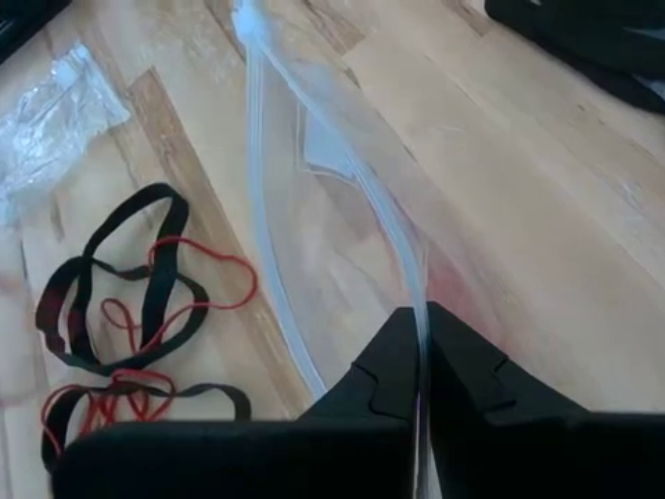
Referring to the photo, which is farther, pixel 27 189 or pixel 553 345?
pixel 27 189

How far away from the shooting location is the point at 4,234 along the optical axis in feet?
1.411

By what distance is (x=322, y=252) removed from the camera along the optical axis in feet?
0.914

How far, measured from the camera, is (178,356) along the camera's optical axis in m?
0.302

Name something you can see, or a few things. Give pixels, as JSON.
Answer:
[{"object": "rubber bands", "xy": [128, 326]}]

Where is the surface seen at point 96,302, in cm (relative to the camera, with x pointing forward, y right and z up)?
(35.1, -17.4, -4.0)

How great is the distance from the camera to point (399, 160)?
0.278m

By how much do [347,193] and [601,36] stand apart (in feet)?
0.553

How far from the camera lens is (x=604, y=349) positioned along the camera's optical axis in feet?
0.649

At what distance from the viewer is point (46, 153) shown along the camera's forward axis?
1.463 feet

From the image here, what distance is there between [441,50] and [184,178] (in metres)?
0.209

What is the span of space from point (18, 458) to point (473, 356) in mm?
374

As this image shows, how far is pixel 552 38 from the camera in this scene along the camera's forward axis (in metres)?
0.248

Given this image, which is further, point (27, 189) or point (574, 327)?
point (27, 189)

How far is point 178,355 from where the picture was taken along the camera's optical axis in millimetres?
302

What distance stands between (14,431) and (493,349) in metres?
0.385

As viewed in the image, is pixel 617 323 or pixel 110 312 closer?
pixel 617 323

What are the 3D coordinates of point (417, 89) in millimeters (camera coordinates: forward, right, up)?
(290, 56, 104)
